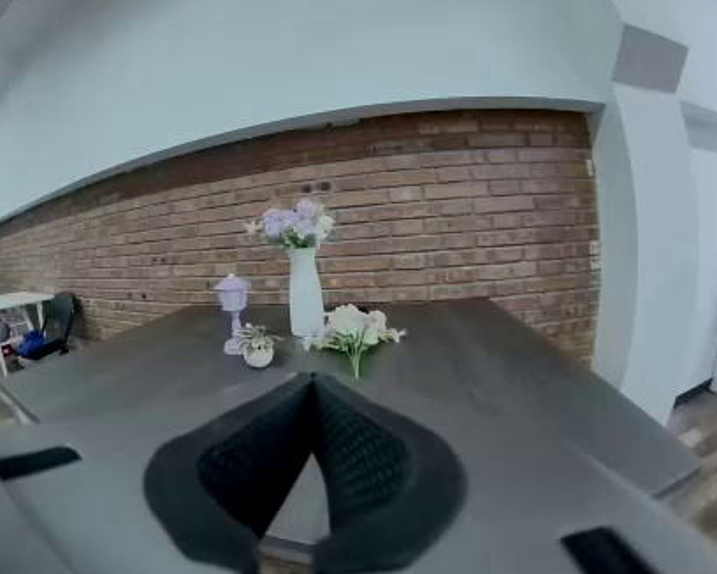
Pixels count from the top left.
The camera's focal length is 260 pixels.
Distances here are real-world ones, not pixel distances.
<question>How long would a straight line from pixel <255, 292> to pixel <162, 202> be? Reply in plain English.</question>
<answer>Measured point to point, pixel <255, 292> and pixel <162, 202> are 630 millimetres apart.</answer>
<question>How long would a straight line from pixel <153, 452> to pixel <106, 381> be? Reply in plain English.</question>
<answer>Measured point to point, pixel <153, 452> and pixel <106, 381> are 280 millimetres apart.</answer>
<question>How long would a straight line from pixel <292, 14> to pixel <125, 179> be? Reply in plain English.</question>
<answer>Measured point to point, pixel <292, 14> and pixel <125, 179> are 1129 millimetres apart.</answer>
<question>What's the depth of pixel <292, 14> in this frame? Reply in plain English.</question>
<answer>Along the camera's viewing axis, pixel <292, 14> is 640 millimetres out.</answer>
